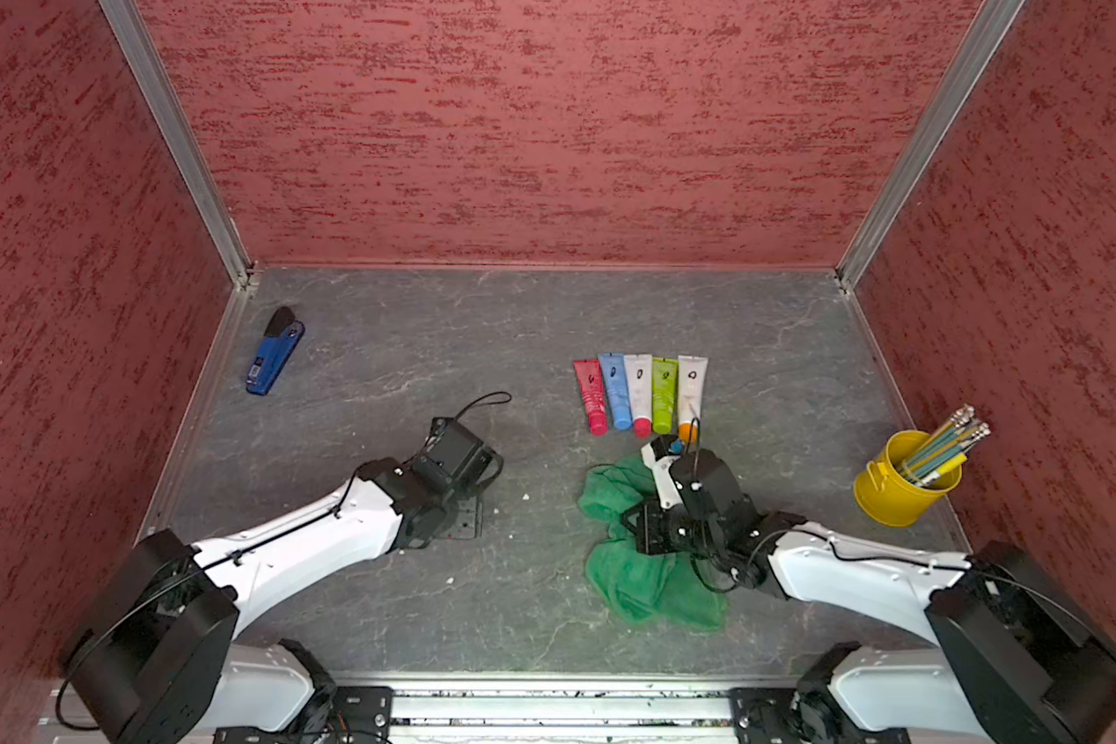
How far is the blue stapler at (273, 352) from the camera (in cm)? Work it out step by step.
Real size ≈ 15.9 cm
Opposite edges: (253, 394), (293, 310)
Apparent size = √((293 − 253)² + (394 − 310)²) = 93 px
Focal length ≈ 640 px
Depth = focal length × real size / apparent size = 640 × 15.9 / 93 = 109.4 cm
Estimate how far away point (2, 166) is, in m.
0.694
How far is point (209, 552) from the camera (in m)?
0.469
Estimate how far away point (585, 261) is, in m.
1.264
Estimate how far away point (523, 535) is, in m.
0.903
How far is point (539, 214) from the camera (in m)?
1.168
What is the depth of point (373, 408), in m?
1.034
